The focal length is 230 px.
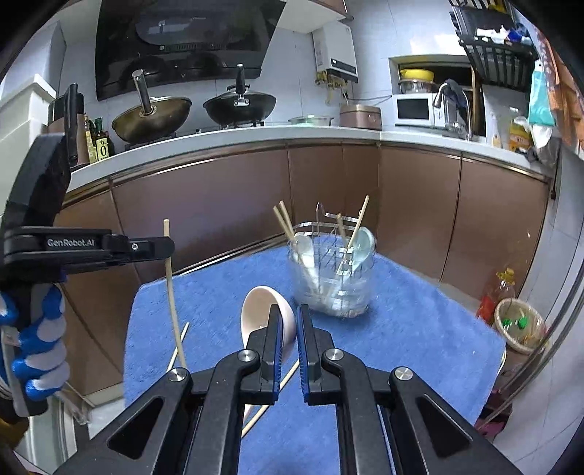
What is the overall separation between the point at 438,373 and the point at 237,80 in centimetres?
92.7

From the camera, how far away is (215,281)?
0.495 m

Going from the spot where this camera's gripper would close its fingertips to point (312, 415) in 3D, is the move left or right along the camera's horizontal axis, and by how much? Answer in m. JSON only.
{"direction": "right", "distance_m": 0.028}

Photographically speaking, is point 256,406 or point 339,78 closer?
point 256,406

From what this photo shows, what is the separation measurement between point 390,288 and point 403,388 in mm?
401

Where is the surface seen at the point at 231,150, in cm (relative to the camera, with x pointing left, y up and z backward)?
(16.6, 30.2, -59.2)

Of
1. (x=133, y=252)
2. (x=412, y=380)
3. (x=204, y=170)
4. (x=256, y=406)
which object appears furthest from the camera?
(x=204, y=170)

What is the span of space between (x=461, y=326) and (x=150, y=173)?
76.7 centimetres

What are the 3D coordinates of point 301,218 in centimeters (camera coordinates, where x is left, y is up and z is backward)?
(-4.9, 13.6, -85.0)

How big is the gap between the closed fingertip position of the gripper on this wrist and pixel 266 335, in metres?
0.039

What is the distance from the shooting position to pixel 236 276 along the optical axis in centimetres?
51.0

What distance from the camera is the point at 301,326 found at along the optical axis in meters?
0.100

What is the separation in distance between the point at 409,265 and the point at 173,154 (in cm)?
121.4

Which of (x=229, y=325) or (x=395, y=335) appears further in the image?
(x=229, y=325)

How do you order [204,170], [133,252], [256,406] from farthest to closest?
[204,170] > [256,406] > [133,252]

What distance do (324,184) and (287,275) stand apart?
1.671 ft

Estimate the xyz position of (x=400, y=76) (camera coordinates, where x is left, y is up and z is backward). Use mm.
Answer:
(-868, 1372, -1160)

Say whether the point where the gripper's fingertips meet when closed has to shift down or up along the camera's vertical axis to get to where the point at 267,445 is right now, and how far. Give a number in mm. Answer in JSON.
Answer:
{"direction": "down", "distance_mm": 180}

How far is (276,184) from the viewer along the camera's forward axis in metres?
0.730

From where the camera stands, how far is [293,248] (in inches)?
14.65

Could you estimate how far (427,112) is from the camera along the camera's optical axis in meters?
1.063

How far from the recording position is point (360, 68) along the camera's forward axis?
1282 mm

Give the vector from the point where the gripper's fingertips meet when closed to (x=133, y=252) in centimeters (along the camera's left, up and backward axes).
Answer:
(11.6, 3.8, -0.9)

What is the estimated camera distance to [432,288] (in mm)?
398

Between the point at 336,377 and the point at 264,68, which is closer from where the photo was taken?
the point at 336,377

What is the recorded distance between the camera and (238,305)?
41.8cm

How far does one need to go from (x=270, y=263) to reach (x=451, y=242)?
35.01 inches
